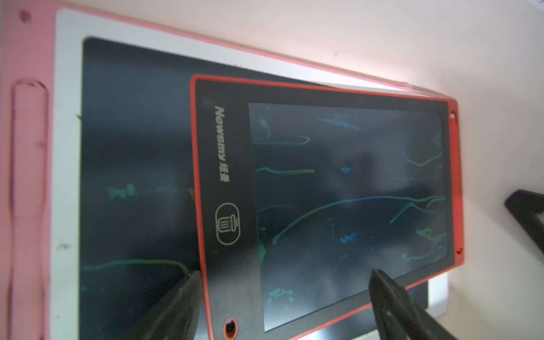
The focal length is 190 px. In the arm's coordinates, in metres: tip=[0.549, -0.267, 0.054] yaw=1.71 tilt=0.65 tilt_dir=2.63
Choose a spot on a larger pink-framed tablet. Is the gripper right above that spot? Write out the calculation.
Larger pink-framed tablet: pixel (132, 147)
Spot straight below the gripper: (272, 269)
Offset right in the picture ≈ -0.066 m
Offset up in the picture ≈ 0.061 m
Picture right, in the arm's axes = (cos(yaw), sin(yaw)) = (cos(1.71), sin(1.71)) = (-0.139, 0.990)
Picture up, in the arm's axes = (-sin(yaw), cos(yaw)) = (-0.990, -0.139)
Move = offset right * picture right + offset up * picture up = -0.066 * (-0.139, 0.990) + 0.061 * (-0.990, -0.139) = (-0.051, -0.074) m
Goal = tip + move = (0.549, -0.267) + (-0.051, -0.074) = (0.498, -0.341) m
Distance to move = sqrt((-0.051)^2 + (-0.074)^2) = 0.090 m
Lined up (within 0.02 m)? 0.090 >= 0.02, so no
